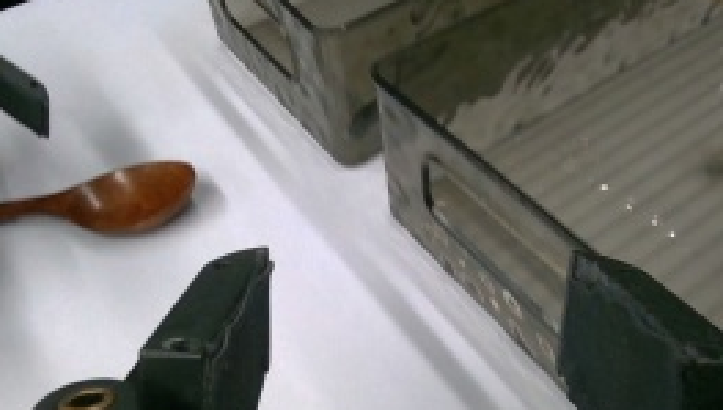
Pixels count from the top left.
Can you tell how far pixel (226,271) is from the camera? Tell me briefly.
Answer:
Relative to the camera, pixel (226,271) sits at a depth of 8.9 cm.
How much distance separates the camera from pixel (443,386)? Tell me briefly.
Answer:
Along the camera's viewing axis, pixel (443,386) is 21.3 cm out.
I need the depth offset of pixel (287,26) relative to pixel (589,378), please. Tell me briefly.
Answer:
The depth of pixel (287,26) exceeds that of pixel (589,378) by 17.2 cm.
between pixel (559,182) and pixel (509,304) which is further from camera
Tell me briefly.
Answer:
Between pixel (559,182) and pixel (509,304), the greater distance from the camera belongs to pixel (559,182).
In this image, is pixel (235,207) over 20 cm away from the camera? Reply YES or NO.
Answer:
YES
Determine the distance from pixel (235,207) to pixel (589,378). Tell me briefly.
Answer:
The 3D distance between pixel (235,207) and pixel (589,378) comes to 21.9 cm.
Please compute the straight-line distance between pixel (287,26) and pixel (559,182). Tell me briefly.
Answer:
Between pixel (287,26) and pixel (559,182), the distance is 13.9 cm.
